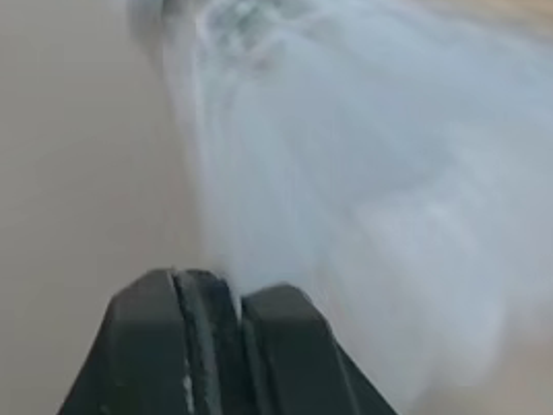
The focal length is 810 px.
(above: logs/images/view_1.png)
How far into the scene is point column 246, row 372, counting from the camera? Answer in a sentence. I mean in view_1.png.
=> I'd estimate 2.7 inches.
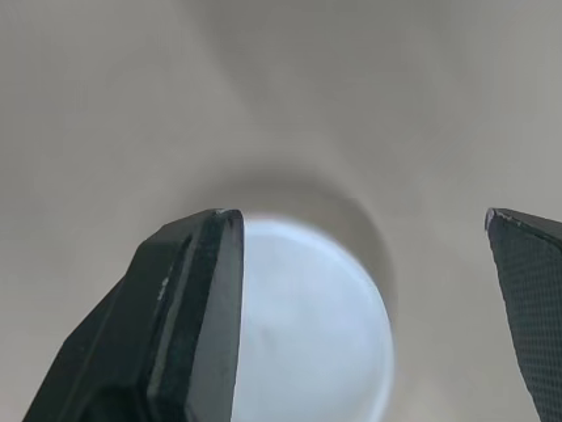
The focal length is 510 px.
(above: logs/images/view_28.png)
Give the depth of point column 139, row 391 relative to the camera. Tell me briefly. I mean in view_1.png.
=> Depth: 2.6 inches.
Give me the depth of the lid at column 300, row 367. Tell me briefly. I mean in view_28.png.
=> Roughly 4.9 inches.
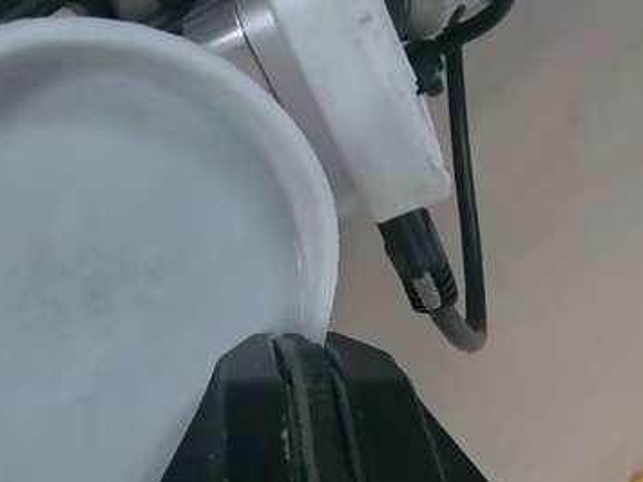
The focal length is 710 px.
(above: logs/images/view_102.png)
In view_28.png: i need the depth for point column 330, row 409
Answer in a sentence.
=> That's 4.8 inches.
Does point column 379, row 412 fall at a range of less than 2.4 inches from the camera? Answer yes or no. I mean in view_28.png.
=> No.
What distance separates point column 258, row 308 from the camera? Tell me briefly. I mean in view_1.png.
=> Somewhere near 3.0 inches.
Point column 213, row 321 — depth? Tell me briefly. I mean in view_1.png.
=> About 3.0 inches.
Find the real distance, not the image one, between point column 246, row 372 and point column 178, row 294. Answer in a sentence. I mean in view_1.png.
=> The distance is about 0.5 inches.
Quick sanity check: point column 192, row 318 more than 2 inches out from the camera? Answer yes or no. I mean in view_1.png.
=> Yes.
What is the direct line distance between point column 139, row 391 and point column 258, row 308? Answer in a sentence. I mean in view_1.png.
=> My estimate is 0.6 inches.
